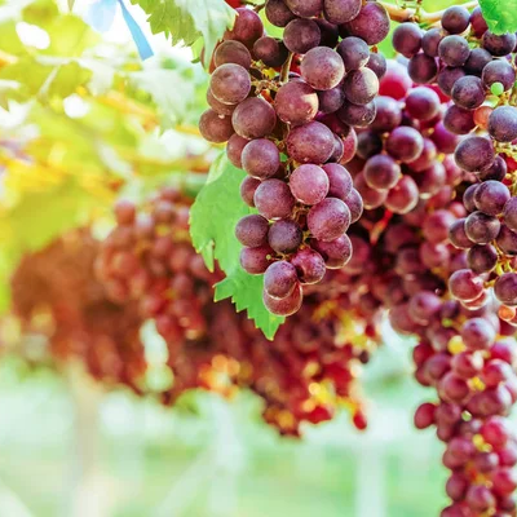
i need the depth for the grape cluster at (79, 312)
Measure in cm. 118.7 centimetres
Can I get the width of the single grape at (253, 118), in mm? 19 millimetres
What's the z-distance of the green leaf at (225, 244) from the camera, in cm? 62.6 centimetres
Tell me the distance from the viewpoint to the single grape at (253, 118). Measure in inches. 19.8 inches
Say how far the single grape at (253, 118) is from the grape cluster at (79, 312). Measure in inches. 27.7 inches
